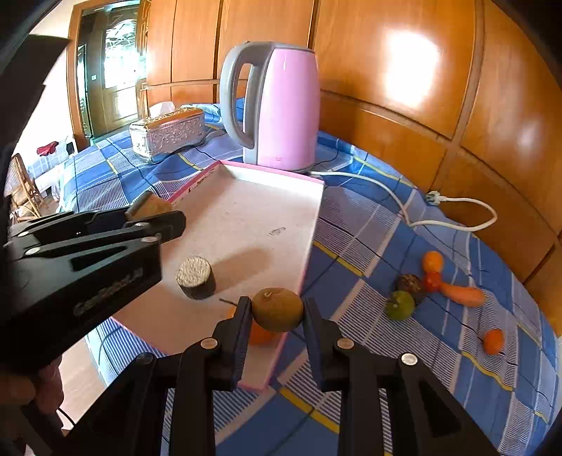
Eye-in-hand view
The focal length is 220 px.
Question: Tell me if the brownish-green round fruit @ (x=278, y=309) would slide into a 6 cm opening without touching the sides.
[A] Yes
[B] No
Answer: A

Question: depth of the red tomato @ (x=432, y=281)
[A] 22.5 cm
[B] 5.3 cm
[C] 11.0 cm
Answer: A

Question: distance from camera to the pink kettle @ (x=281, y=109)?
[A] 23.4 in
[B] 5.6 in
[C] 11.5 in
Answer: C

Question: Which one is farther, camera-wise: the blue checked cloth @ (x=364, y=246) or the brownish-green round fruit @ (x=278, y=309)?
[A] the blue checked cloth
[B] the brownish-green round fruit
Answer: A

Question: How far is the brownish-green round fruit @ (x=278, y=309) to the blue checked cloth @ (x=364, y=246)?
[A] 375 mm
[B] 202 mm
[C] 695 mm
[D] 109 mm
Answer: B

